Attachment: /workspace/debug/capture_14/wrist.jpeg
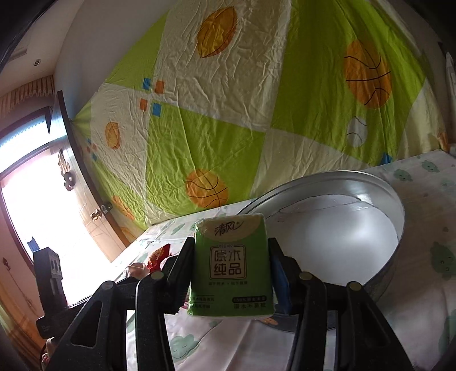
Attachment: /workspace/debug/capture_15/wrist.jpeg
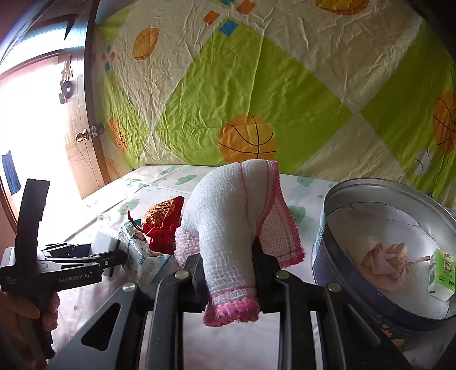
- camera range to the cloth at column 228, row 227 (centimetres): 9.1
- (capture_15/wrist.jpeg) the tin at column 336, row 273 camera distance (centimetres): 11.8
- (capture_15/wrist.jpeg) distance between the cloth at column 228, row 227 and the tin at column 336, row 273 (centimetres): 10.8
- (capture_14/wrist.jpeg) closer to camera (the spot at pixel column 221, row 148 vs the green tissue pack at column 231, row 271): green tissue pack at column 231, row 271
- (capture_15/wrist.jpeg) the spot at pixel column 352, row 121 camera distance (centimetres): 27.2
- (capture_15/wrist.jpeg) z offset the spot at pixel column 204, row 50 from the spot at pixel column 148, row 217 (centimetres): 5.9
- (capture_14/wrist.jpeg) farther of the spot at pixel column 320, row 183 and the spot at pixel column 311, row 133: spot at pixel column 311, row 133
